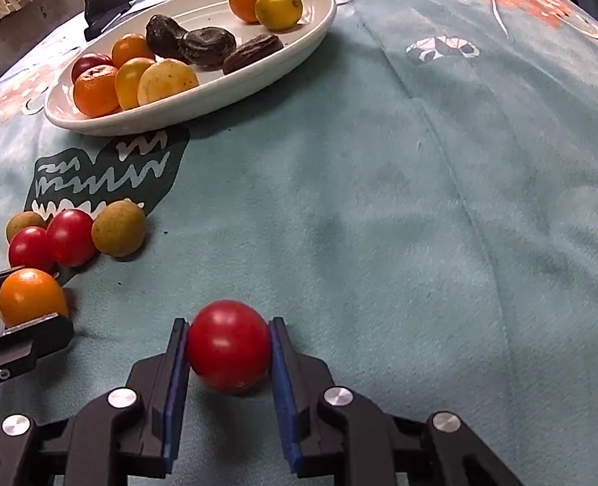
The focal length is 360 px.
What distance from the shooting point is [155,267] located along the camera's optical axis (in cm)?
15.6

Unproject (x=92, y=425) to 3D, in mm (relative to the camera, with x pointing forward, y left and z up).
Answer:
(58, 41, -39)

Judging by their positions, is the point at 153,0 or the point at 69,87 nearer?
the point at 69,87

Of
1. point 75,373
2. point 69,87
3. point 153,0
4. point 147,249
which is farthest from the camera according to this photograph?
point 153,0

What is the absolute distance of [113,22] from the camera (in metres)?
0.44

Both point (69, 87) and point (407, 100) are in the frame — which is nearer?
point (407, 100)

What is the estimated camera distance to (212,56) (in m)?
0.24

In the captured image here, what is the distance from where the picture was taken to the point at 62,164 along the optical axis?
227 millimetres

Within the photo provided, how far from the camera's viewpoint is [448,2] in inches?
9.59

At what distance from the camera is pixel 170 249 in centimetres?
16.0

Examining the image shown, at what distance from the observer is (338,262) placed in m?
0.14

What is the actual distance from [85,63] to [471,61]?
290 mm

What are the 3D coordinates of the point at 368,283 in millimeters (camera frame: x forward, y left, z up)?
(128, -25, -14)

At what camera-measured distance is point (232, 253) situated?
5.97 inches

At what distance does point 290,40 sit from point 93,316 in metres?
0.24

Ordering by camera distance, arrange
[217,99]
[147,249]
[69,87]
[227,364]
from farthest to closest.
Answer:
[69,87]
[217,99]
[147,249]
[227,364]

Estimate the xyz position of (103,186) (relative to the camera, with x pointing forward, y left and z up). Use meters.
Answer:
(0.203, 0.123, 0.036)

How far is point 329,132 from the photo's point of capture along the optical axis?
18.4 centimetres

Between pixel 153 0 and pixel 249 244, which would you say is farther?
pixel 153 0

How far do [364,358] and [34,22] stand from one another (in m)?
1.56

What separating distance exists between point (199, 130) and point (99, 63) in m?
0.14

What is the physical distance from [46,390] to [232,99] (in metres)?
0.18

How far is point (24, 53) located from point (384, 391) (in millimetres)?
1667
